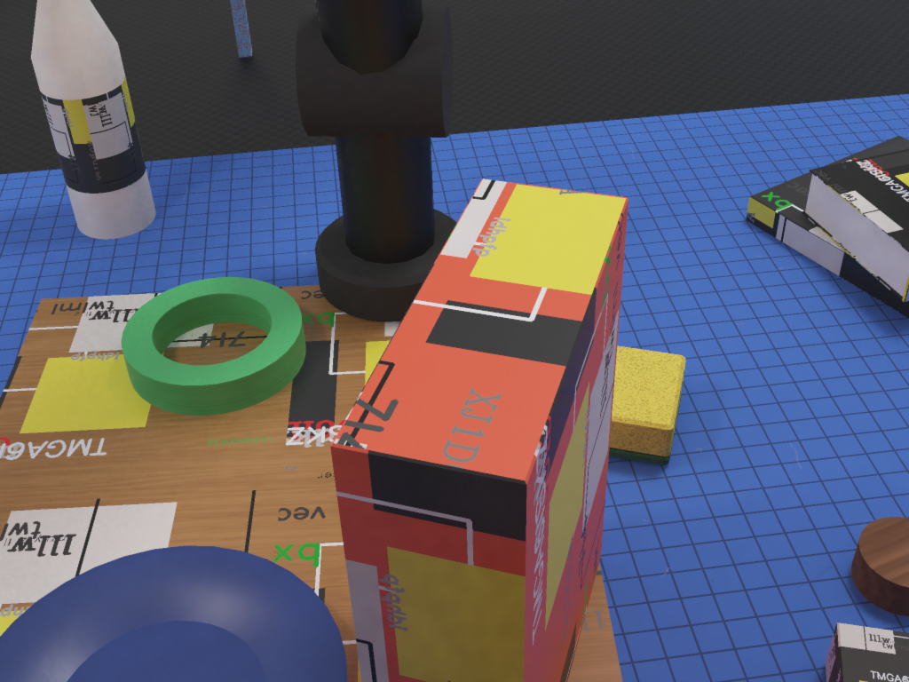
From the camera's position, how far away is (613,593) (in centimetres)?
57.0

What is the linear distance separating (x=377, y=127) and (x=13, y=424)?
0.941 ft

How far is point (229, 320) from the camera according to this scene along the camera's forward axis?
2.486ft

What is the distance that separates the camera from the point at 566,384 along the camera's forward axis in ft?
1.219

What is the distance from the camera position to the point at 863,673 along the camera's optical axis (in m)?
0.492

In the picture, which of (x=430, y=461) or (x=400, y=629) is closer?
(x=430, y=461)

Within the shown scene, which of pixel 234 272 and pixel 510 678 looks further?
pixel 234 272

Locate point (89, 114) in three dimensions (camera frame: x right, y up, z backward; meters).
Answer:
(-0.258, 0.159, -0.789)

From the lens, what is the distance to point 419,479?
34.0 centimetres

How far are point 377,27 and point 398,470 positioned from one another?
36.2 centimetres

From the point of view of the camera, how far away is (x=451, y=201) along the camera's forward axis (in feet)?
2.889

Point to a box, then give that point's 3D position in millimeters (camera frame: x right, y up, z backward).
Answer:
(487, 447), at (10, -32, -339)

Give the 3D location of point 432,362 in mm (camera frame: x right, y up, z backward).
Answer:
(-7, -7, -372)

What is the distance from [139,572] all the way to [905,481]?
41.8cm

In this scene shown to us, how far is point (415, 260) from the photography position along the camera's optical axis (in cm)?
74.9

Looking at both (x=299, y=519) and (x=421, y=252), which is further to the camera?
(x=421, y=252)

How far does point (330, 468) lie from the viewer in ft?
2.115

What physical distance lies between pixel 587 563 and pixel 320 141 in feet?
8.237
